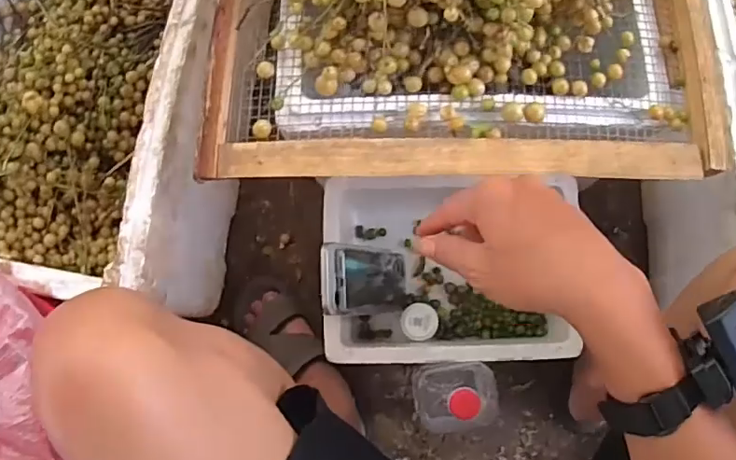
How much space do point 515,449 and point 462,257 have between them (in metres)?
0.505

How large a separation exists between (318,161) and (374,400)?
41.6 centimetres

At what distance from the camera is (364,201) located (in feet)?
2.590

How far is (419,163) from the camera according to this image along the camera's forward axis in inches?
18.08

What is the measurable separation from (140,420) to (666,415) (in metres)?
0.285

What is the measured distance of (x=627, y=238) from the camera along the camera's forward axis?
0.763 metres

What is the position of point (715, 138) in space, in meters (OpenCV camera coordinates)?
(0.309, -0.083, 0.440)

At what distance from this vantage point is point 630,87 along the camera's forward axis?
0.481m

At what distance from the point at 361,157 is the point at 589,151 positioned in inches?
7.54

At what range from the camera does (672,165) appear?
0.445 meters

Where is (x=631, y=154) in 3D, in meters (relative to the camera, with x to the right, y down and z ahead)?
(0.223, -0.065, 0.448)

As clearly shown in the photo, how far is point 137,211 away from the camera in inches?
19.92

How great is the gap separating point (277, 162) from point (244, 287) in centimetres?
34.9

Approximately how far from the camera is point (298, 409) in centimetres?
40.2

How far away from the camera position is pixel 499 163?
0.455 metres

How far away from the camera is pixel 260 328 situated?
738 mm

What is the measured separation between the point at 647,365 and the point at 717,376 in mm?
43

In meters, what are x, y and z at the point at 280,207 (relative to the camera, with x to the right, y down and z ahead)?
(-0.124, -0.032, 0.805)
